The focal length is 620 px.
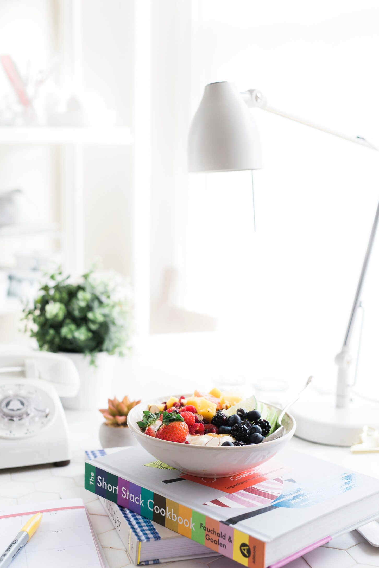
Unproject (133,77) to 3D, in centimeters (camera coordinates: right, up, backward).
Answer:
(-19, 71, -212)

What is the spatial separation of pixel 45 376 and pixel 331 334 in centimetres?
95

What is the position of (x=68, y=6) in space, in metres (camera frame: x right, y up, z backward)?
(-0.42, 0.97, -2.16)

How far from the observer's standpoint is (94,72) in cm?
237

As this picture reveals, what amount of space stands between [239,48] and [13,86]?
780 mm

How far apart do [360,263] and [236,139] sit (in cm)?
84

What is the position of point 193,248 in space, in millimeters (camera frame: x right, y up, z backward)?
(15, 141, -2484)

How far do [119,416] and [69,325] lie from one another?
300mm

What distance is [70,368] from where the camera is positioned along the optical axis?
1.14 meters

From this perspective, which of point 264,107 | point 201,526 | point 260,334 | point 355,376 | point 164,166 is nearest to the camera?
point 201,526

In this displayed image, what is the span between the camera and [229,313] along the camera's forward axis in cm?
227

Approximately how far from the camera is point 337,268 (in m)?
1.77

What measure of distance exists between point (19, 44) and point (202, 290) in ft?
3.69

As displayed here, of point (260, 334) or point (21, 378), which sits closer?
point (21, 378)

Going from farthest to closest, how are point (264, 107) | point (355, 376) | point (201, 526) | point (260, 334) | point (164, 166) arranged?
point (164, 166)
point (260, 334)
point (355, 376)
point (264, 107)
point (201, 526)

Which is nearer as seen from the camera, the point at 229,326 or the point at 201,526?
the point at 201,526

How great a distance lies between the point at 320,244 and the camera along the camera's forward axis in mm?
1809

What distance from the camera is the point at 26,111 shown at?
1.90 metres

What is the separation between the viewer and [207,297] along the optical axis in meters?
2.43

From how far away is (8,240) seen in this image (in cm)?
196

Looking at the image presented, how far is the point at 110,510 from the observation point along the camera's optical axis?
0.84 meters

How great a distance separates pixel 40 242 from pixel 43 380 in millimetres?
1290

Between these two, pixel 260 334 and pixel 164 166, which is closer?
pixel 260 334
